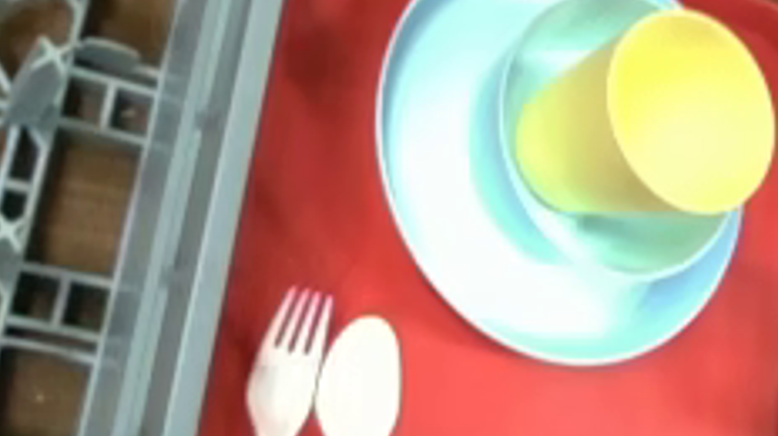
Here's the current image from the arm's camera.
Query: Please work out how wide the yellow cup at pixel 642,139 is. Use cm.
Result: 9.4 cm
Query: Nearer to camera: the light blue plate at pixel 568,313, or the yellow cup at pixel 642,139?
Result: the yellow cup
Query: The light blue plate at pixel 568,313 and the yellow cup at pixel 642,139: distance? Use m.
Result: 0.103 m
